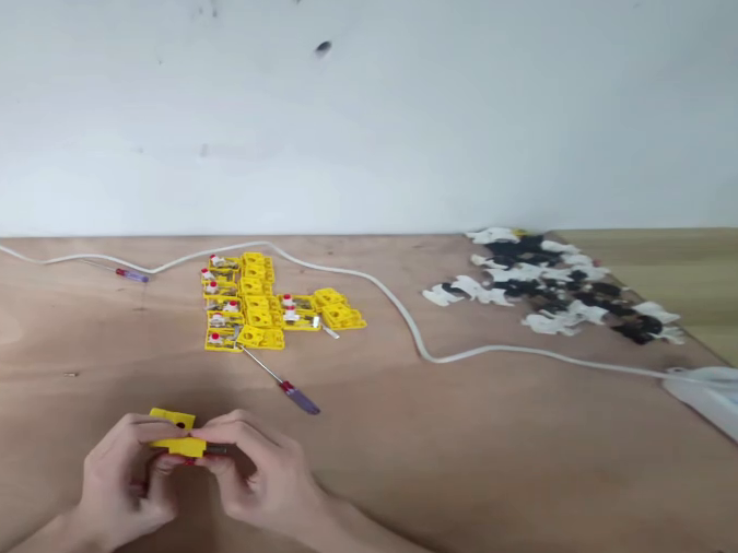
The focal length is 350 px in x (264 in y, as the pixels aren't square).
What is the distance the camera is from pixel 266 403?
37.2cm

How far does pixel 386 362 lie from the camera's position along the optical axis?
48.8cm

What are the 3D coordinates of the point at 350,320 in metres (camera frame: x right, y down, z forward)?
(-0.016, 0.075, 0.514)

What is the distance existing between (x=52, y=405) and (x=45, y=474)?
89mm

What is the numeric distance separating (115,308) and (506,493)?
1.573ft

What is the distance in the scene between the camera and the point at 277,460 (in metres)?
0.234

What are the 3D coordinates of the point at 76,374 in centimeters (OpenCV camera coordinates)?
(-29.8, 14.2, 29.2)

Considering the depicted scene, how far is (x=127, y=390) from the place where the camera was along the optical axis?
1.014 feet

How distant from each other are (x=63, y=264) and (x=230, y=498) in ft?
1.472

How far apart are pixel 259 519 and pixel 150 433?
0.361 feet

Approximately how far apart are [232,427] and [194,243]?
0.417 meters

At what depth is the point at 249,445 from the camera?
0.755 feet

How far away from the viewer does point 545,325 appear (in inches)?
25.38

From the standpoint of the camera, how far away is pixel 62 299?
0.352 m

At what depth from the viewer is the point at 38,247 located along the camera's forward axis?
15.80 inches

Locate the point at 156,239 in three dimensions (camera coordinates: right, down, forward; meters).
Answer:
(-0.314, -0.095, 0.520)

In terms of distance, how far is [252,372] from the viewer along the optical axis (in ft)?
1.293

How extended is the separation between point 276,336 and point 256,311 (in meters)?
0.051
